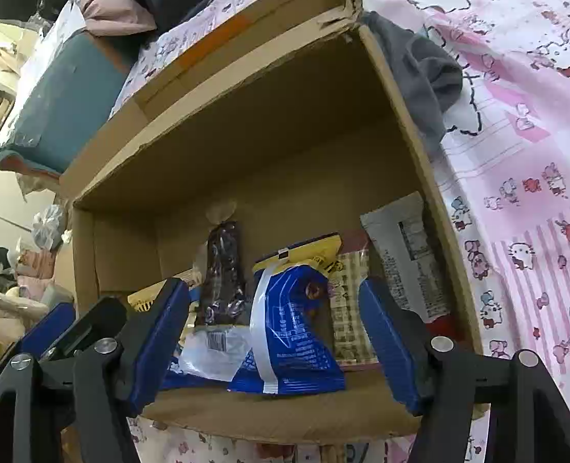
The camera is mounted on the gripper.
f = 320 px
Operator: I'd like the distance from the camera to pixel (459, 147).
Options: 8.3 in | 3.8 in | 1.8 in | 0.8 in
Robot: 8.3 in
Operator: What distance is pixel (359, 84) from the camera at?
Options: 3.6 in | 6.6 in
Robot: 6.6 in
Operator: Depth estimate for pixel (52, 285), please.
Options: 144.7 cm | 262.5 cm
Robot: 144.7 cm
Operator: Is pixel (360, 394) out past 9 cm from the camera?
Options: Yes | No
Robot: Yes
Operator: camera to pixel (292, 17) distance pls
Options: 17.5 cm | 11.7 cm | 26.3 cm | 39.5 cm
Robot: 26.3 cm
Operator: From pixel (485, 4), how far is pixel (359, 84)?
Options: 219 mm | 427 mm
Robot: 219 mm
